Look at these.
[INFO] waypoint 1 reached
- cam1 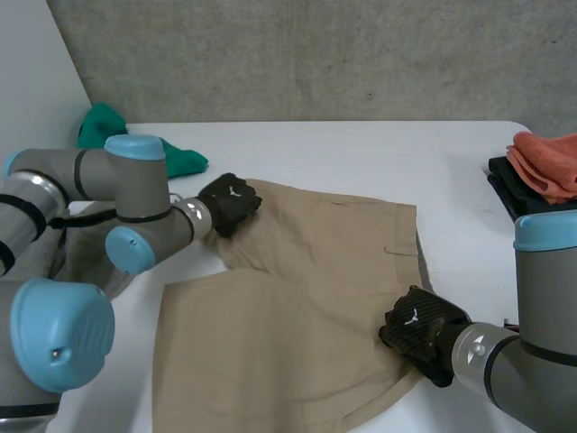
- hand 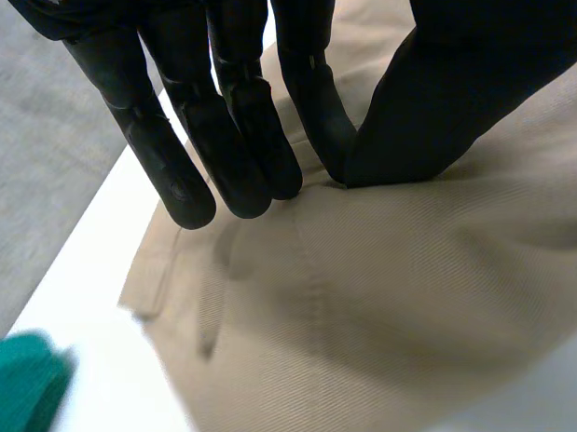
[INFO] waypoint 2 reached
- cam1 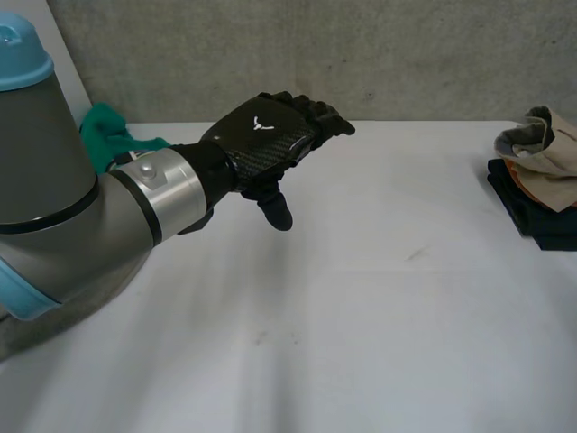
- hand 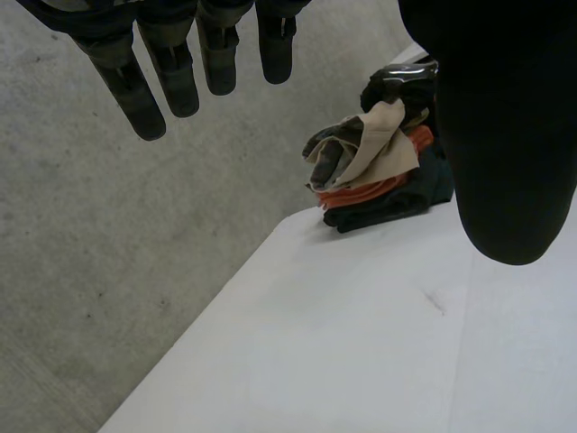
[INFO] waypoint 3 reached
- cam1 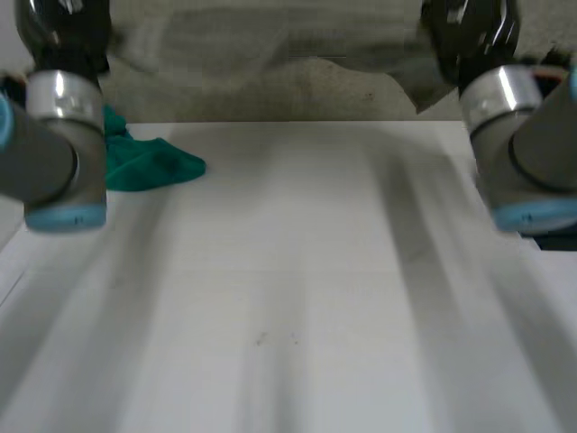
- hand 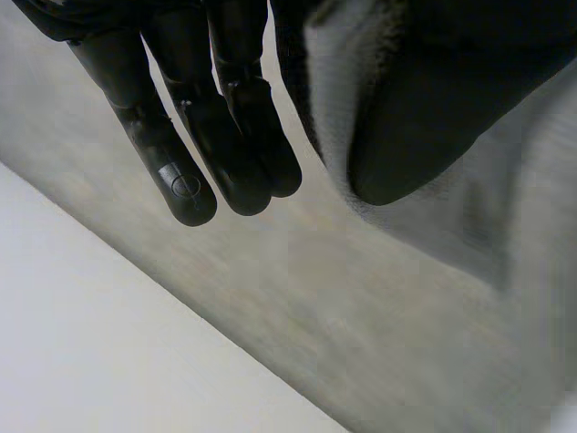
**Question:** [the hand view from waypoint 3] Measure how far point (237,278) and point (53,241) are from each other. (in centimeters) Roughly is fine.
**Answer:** 37 centimeters

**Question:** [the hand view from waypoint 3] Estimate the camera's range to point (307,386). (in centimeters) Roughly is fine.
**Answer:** 59 centimeters

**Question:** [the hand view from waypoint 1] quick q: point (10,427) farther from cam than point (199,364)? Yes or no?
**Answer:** yes

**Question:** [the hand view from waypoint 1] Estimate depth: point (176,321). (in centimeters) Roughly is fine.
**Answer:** 18 centimeters

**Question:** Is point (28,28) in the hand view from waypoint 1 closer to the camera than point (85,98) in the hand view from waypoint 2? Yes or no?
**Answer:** yes

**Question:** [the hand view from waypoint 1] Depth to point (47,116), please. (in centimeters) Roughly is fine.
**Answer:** 45 centimeters

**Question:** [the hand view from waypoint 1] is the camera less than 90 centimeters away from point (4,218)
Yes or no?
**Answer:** yes

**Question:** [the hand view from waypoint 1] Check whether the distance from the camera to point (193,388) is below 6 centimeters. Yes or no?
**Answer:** no

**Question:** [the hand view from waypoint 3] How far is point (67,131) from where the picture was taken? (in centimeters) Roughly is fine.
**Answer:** 80 centimeters

